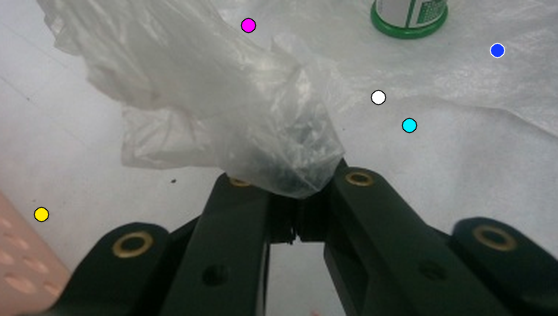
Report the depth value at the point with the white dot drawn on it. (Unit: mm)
155
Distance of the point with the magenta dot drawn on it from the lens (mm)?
192
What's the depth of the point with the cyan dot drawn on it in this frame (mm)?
146
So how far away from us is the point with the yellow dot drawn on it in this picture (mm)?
150
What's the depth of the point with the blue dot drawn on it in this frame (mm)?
158
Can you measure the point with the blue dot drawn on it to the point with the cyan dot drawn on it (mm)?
62
